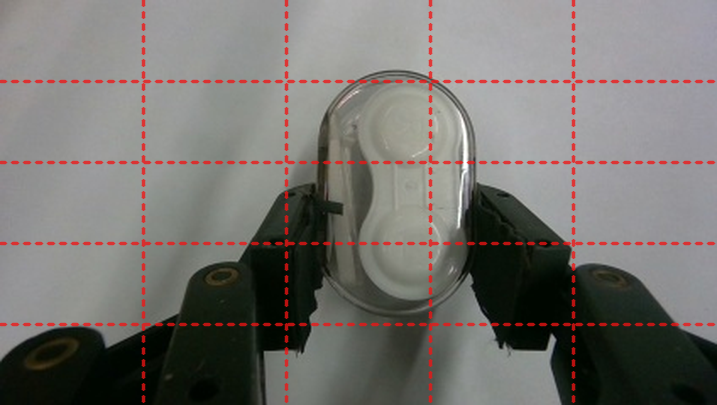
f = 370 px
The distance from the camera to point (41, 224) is 13.2 cm.
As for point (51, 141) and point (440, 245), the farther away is point (51, 141).
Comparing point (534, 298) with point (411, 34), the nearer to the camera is point (534, 298).
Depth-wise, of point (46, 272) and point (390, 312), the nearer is point (390, 312).
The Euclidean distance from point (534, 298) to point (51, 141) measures 17.2 cm.
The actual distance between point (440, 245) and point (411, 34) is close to 10.1 cm.
